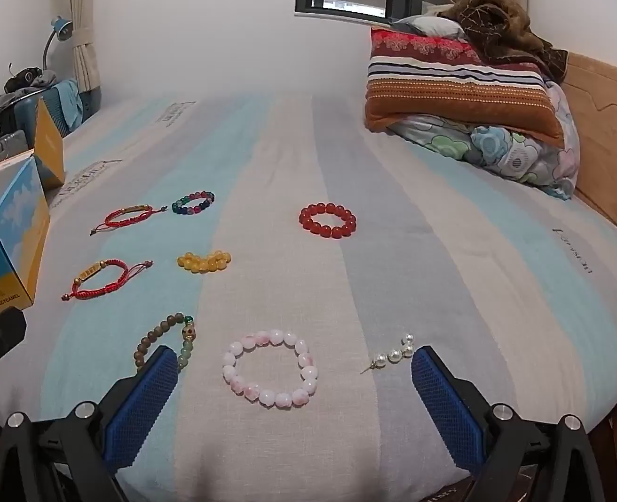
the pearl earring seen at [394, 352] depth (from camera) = 23 centimetres
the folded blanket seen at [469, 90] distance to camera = 68 centimetres
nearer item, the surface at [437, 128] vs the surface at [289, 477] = the surface at [289, 477]
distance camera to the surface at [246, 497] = 13 centimetres
